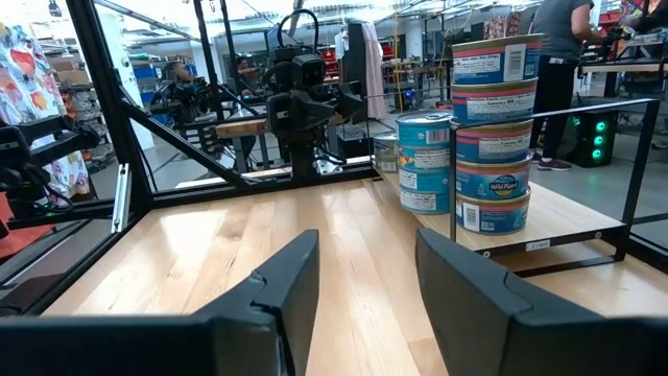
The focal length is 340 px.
* **depth reading for the spot at pixel (562,83) (m):** 2.762
* **the spot at pixel (209,342) distance from viewpoint (m):** 0.037
* **front-most of the spot at pixel (643,59), the spot at pixel (502,108):** spot at pixel (502,108)
* **closest between the spot at pixel (505,40) and the spot at pixel (294,292):** spot at pixel (294,292)
* **lens-to-spot at pixel (622,153) distance (m):** 3.142
* **the spot at pixel (505,40) to the spot at pixel (294,292) straight line (m):** 0.333
